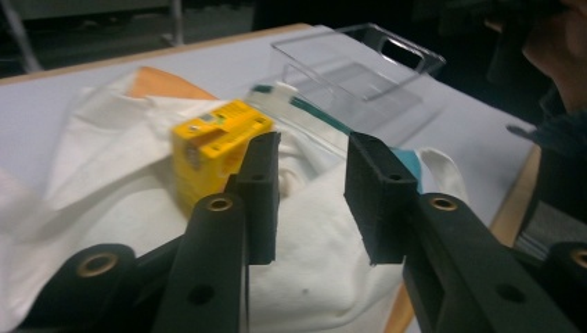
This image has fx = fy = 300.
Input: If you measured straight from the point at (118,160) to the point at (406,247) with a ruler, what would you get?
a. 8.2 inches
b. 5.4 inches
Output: a. 8.2 inches
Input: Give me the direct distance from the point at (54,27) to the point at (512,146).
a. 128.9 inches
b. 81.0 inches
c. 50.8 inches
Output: b. 81.0 inches
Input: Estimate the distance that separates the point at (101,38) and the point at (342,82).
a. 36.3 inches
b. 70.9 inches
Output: b. 70.9 inches
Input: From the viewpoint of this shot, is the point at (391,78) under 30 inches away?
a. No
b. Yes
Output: b. Yes
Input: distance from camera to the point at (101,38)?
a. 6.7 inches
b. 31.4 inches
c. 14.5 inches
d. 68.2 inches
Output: d. 68.2 inches
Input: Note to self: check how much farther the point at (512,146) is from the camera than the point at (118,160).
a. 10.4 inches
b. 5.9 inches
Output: a. 10.4 inches
